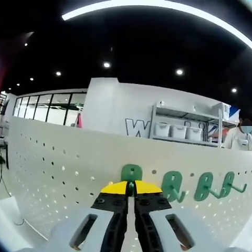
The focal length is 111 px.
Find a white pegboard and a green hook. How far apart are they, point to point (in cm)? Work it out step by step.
White pegboard: pixel (56, 162), depth ≈ 13.9 cm
Green hook: pixel (130, 172), depth ≈ 12.7 cm
Offset in the image plane ≈ 11.6 cm
Depth offset = 13.9 − 12.7 = 1.2 cm
Distance = √(offset in the image plane² + depth offset²) = √(11.6² + 1.2²) = 11.7 cm
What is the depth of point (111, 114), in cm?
249.3
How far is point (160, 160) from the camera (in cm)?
12.5
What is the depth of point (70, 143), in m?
0.139
